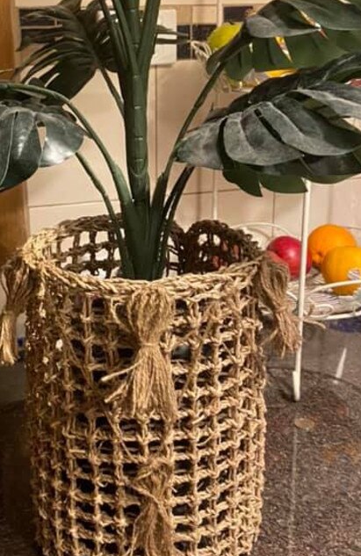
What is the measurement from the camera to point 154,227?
2.48ft

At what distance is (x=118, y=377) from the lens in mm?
688

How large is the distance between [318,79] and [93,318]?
288mm

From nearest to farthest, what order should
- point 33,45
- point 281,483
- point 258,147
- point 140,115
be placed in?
point 258,147 → point 140,115 → point 281,483 → point 33,45

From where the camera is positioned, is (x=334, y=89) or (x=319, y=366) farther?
(x=319, y=366)

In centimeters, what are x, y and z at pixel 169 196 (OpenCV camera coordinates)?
(-1, -8, 76)

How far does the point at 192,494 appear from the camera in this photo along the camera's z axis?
74 cm

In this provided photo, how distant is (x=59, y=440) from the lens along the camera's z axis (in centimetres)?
73

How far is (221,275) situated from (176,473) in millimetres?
190

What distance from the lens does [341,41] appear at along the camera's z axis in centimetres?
76

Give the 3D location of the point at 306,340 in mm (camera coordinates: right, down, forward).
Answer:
(205, 101, 1304)

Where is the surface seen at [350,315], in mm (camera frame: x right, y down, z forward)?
(246, 54, 1160)

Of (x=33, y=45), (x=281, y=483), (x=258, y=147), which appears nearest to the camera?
(x=258, y=147)

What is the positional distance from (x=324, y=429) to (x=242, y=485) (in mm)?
284

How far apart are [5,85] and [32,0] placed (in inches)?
18.0

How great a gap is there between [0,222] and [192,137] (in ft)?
1.91

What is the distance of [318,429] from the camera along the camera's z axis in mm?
1036

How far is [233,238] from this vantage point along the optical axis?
0.83 meters

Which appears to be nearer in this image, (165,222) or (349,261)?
(165,222)

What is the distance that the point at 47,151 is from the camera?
64cm

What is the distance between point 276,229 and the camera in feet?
4.46

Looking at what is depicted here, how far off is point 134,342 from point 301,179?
218 millimetres

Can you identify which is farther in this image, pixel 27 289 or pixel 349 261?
pixel 349 261
